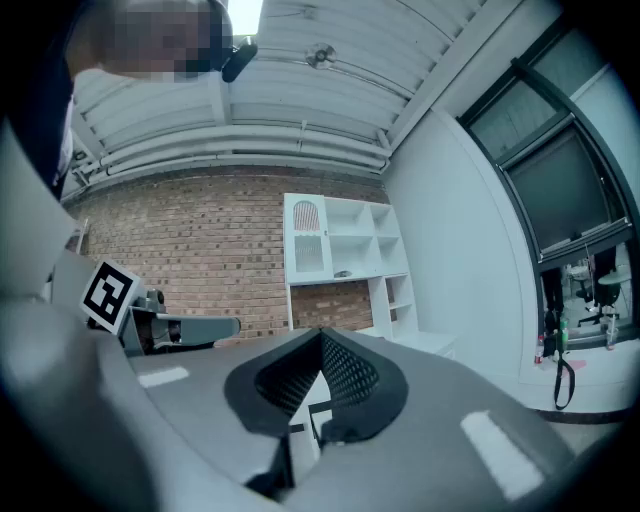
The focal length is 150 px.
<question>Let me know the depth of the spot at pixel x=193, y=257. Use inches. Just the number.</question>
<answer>41.0</answer>
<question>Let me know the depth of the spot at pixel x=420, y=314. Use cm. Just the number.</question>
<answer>129.5</answer>
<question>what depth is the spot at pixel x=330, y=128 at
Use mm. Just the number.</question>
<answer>1438</answer>
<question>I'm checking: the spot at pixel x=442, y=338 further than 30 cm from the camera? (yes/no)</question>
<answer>yes</answer>
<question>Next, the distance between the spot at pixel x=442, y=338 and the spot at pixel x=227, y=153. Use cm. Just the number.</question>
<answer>243.7</answer>
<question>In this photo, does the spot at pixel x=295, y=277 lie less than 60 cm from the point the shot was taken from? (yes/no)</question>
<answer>no</answer>
